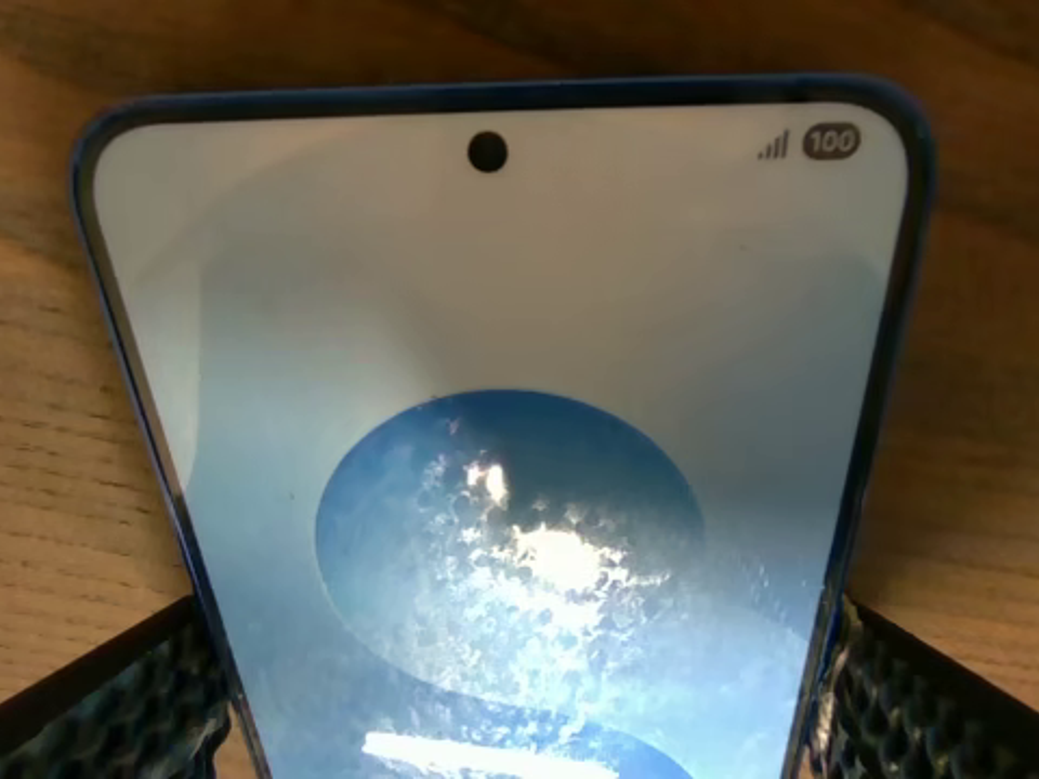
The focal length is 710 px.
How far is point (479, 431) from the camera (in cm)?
7.1
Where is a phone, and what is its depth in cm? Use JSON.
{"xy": [507, 306], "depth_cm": 6.6}
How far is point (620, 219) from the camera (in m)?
0.062
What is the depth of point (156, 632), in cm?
8.3
